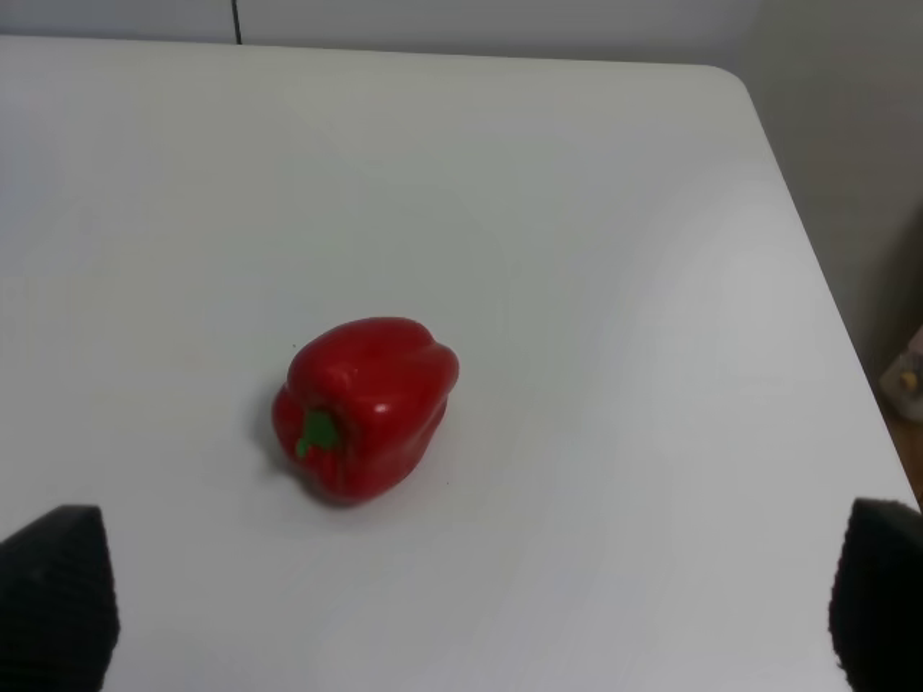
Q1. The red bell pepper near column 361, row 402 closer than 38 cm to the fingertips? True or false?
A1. true

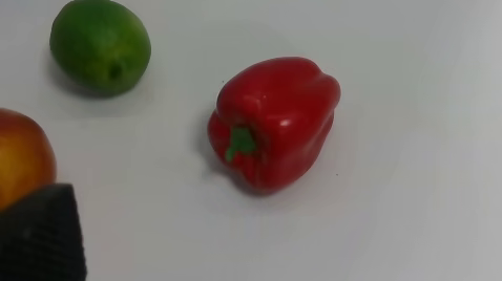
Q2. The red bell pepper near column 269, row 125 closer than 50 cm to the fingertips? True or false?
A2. true

